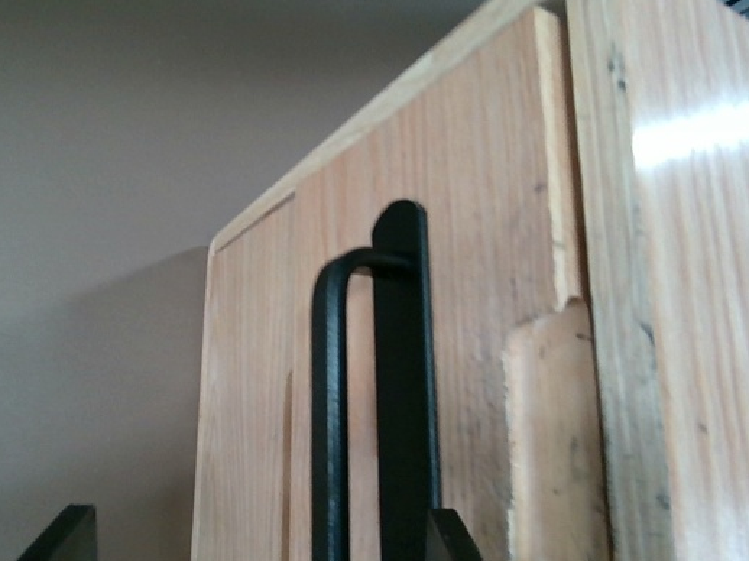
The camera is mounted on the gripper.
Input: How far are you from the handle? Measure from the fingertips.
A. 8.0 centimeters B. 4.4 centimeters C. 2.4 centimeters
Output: A.
